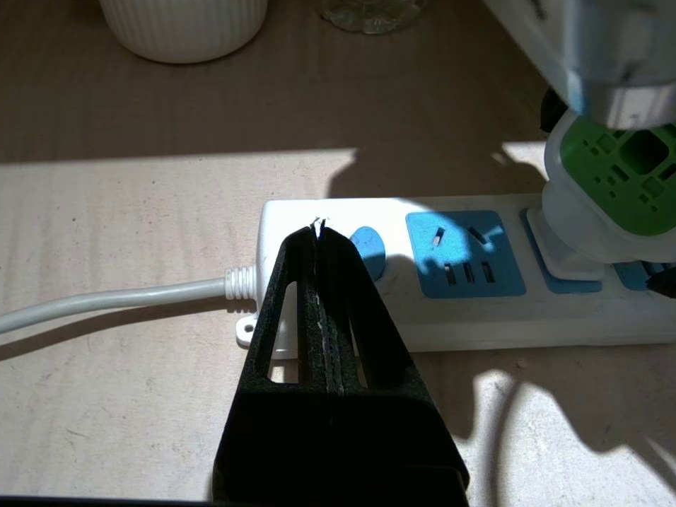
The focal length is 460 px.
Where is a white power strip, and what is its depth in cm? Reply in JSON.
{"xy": [616, 315], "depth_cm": 15.0}
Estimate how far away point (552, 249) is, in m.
0.150
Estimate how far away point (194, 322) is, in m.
0.183
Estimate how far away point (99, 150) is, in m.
0.228
